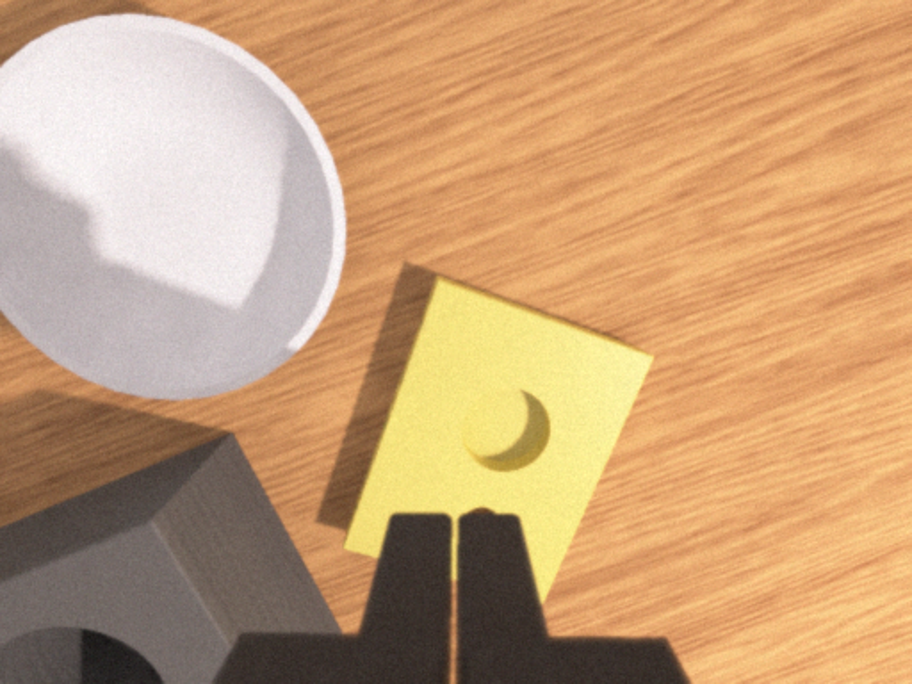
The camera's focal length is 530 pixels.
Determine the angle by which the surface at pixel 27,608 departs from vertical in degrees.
90°.
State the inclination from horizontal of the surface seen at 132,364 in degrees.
58°.
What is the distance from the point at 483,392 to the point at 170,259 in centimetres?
10.2 centimeters.
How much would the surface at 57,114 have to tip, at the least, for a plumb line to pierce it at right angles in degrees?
50°.
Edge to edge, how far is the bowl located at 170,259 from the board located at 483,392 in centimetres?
2.8 centimeters.
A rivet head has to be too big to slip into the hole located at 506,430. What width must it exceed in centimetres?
2.8 centimeters.
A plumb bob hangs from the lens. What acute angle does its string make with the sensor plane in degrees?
77°.
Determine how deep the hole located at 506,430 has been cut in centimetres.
0.8 centimeters.
